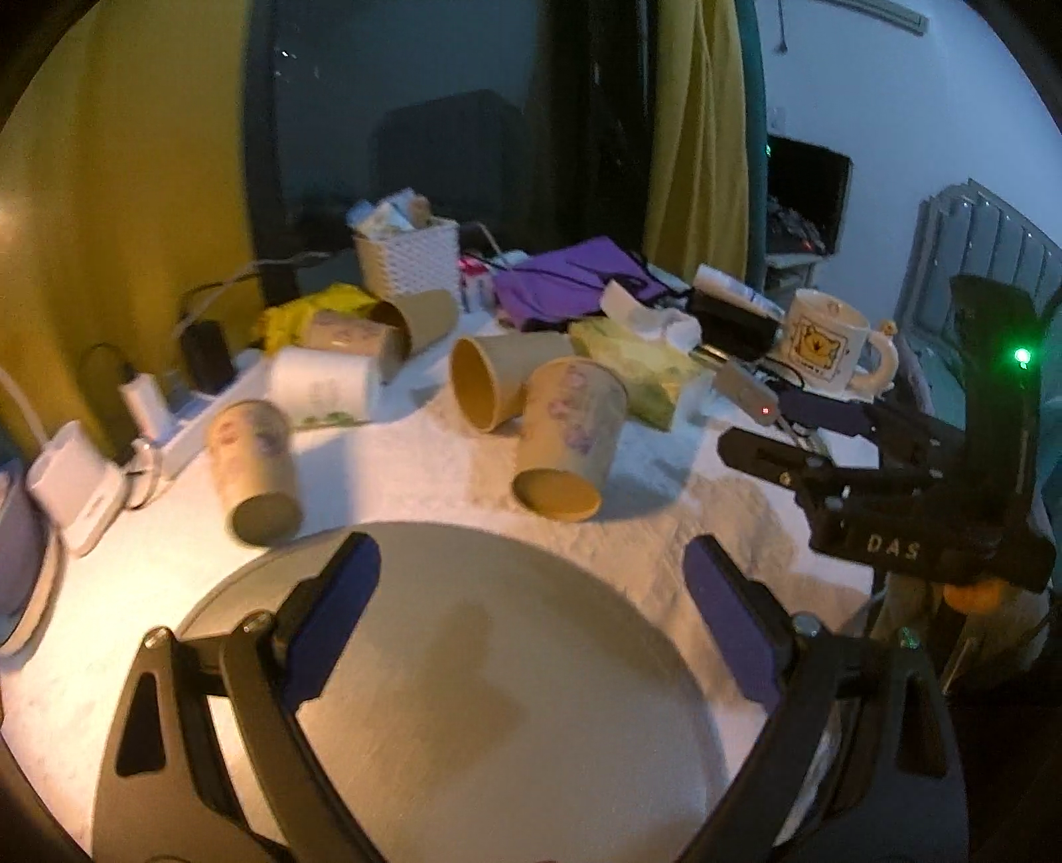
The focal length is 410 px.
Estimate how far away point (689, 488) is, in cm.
26.6
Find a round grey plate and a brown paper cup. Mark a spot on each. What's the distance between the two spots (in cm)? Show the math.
Round grey plate: at (499, 711), depth ≈ 15.6 cm
Brown paper cup: at (577, 403), depth ≈ 23.7 cm
Difference in the image plane ≈ 15.2 cm
Depth difference = 23.7 − 15.6 = 8.1 cm
Straight-line distance = √(difference in the image plane² + depth difference²) = √(15.2² + 8.1²) = 17.2 cm
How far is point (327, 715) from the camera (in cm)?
14.6
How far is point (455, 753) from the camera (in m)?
0.14
